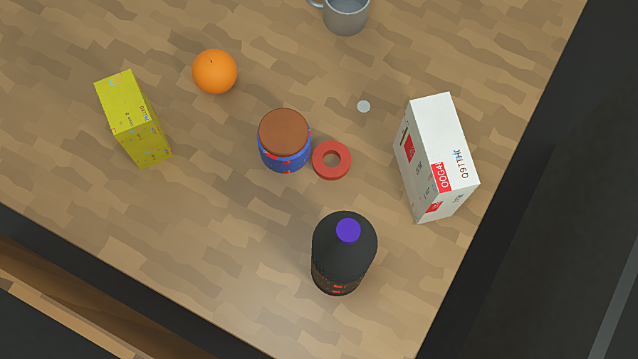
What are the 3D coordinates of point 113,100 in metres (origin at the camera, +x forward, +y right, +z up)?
(0.986, -0.311, 0.119)

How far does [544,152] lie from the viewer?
6.372 feet

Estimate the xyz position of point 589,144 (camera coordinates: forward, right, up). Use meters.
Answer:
(1.548, 0.643, 0.082)

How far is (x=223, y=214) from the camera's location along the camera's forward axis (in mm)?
1114

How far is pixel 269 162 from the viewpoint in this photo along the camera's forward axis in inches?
42.99

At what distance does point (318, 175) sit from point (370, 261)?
0.307 meters

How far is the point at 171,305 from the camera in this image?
179.3 cm

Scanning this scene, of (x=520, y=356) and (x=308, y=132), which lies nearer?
(x=308, y=132)

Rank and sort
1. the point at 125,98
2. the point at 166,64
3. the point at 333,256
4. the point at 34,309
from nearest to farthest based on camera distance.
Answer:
the point at 333,256, the point at 125,98, the point at 166,64, the point at 34,309

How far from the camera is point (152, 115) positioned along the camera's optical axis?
3.359 feet

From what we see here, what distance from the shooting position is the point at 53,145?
114.4cm

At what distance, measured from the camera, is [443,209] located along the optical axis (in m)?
1.041

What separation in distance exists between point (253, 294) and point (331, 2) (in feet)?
1.849

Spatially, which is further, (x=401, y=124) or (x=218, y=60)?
(x=218, y=60)

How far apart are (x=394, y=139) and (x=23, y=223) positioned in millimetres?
1228

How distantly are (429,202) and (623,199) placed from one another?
0.373 m

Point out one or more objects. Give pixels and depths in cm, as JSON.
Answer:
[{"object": "jar", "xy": [284, 140], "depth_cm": 105.2}, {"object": "coin", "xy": [363, 106], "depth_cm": 117.4}, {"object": "bottle", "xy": [342, 252], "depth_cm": 82.1}, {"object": "box", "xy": [133, 119], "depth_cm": 97.8}]

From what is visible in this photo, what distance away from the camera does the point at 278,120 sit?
1.062m
